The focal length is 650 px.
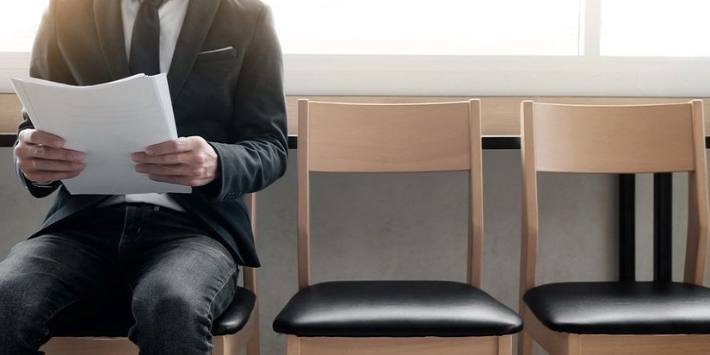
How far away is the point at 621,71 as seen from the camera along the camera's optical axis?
6.10 feet

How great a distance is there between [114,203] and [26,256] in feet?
0.62

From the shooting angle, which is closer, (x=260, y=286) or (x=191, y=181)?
(x=191, y=181)

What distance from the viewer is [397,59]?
188cm

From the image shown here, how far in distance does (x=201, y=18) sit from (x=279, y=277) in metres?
0.88

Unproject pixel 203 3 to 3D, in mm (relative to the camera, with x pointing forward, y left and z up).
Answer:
(1362, 317, 365)

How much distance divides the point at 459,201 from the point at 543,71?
457mm

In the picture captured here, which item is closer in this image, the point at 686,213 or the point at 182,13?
the point at 182,13

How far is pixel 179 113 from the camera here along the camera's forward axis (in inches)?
51.7

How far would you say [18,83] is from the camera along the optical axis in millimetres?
972

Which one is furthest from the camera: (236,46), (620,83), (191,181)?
(620,83)

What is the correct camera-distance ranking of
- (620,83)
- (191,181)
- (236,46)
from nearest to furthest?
(191,181), (236,46), (620,83)

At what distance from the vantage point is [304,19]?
6.46 feet

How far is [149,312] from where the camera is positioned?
3.44 ft

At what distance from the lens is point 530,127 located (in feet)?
4.99

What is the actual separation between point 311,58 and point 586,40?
2.72 feet

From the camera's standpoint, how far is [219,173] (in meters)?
1.16

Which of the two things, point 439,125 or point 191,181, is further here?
point 439,125

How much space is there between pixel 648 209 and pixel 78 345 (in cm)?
160

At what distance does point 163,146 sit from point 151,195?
0.91 ft

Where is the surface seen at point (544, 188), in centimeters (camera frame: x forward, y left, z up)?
(193, -57, -3)

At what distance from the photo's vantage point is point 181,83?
130 cm

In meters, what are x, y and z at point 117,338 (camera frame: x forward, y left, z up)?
(1.16, 0.42, -0.28)
